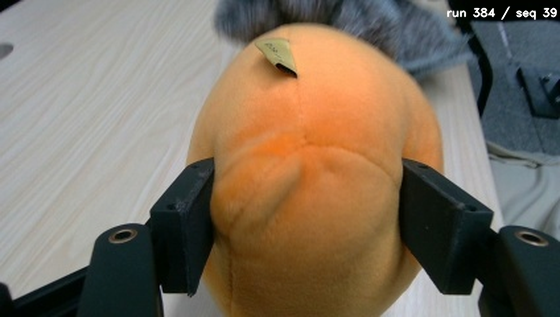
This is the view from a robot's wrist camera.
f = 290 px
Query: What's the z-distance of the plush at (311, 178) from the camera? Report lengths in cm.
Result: Around 7.3 cm.
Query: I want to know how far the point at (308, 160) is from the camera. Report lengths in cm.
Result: Around 7.4 cm.
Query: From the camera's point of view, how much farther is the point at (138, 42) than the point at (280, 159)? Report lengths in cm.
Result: Around 25.4 cm.
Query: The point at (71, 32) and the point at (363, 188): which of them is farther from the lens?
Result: The point at (71, 32).
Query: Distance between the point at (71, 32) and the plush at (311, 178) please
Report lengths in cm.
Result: Around 42.3 cm.
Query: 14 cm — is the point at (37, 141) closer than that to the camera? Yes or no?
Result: No.
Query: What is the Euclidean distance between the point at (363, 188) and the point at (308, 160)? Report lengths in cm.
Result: Around 1.7 cm.
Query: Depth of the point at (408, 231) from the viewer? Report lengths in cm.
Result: Around 8.5 cm.
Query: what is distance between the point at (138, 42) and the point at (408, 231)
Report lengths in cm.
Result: Around 35.2 cm.
